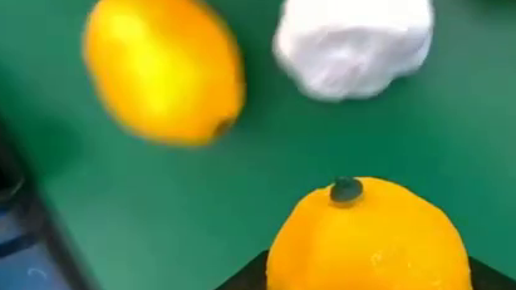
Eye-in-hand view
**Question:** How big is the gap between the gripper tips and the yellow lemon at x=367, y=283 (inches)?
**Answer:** 1.4

